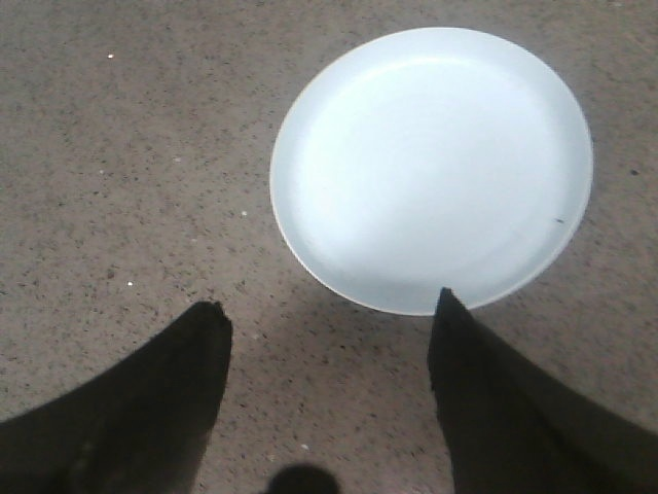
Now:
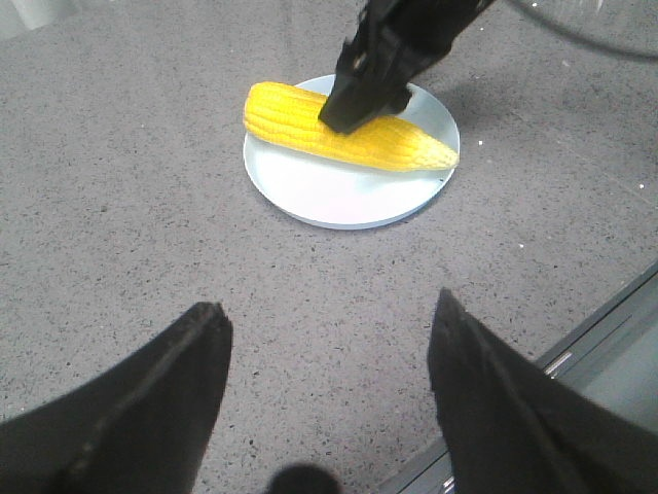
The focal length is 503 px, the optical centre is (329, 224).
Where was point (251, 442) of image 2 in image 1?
out of view
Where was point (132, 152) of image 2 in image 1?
[131, 181]
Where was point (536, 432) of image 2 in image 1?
on the gripper
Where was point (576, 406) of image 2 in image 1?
on the gripper
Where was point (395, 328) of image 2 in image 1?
hidden
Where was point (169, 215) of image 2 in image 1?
[189, 283]
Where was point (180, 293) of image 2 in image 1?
hidden
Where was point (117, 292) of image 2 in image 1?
hidden
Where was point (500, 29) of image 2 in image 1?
out of view
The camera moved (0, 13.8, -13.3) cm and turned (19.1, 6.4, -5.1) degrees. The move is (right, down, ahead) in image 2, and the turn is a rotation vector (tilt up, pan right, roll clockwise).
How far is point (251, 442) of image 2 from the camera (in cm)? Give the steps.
Match in image 1: out of view, so can't triangulate
Depth by eye ≈ 30.3 cm
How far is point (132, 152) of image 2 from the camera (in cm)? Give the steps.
Match in image 1: (131, 181)
Lens distortion: small
Without the rotation = (131, 181) rotated by (-19.1, -6.4, 5.1) degrees = (54, 332)
Parallax in y = 332 - 152 = 180 px
Pixels from centre = 332 - 224 = 108 px
Depth = (focal length · move down - pixels from centre · move ahead) / parallax = (503 · 13.8 - 108 · (-13.3)) / 180 = (6941.4 - (-1436.4)) / 180 = 8377.8 / 180 = 46.5 cm
